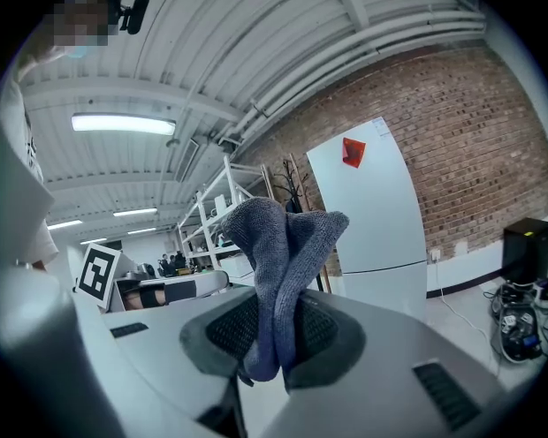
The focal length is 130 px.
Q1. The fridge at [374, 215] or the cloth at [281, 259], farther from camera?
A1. the fridge

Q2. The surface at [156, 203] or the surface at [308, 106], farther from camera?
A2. the surface at [156, 203]

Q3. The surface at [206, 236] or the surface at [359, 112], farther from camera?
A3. the surface at [206, 236]

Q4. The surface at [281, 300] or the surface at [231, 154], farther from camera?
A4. the surface at [231, 154]

